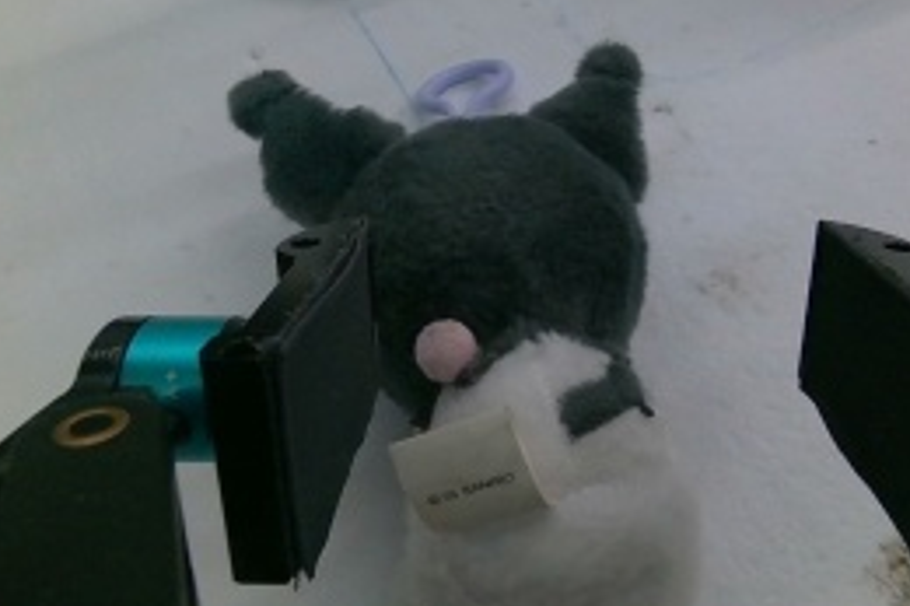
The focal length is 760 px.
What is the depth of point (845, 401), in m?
0.095
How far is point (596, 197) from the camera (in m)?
0.140
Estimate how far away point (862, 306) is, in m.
0.092
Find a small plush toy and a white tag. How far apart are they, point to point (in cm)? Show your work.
Small plush toy: at (495, 197), depth ≈ 13.4 cm
White tag: at (470, 481), depth ≈ 10.4 cm
Difference across the image ≈ 4.1 cm
Depth difference = 13.4 - 10.4 = 3.0 cm
Distance = √(difference across the image² + depth difference²) = √(4.1² + 3.0²) = 5.1 cm
